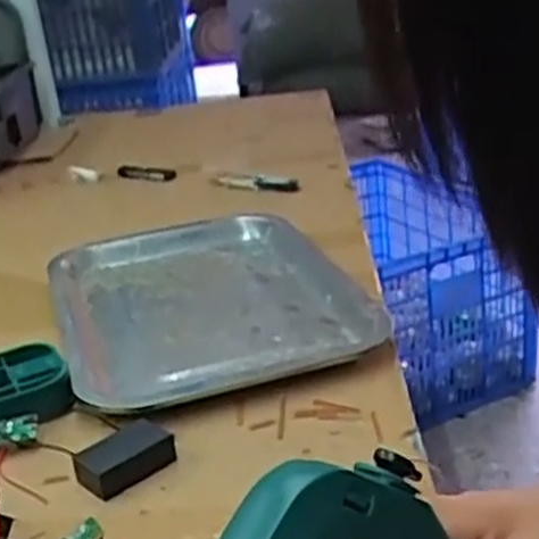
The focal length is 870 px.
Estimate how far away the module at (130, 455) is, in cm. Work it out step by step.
Endpoints: (80, 484), (168, 431)
Physical size ≈ 5.5 cm
Apparent size = sqrt((168 - 80)^2 + (484 - 431)^2) = 103 px
Distance = focal length * physical size / apparent size = 870 * 5.5 / 103 = 46.5 cm
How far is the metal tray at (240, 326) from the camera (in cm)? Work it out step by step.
Endpoints: (68, 367), (381, 303)
Physical size ≈ 25.0 cm
Apparent size = sqrt((381 - 68)^2 + (367 - 303)^2) = 319 px
Distance = focal length * physical size / apparent size = 870 * 25.0 / 319 = 68.2 cm
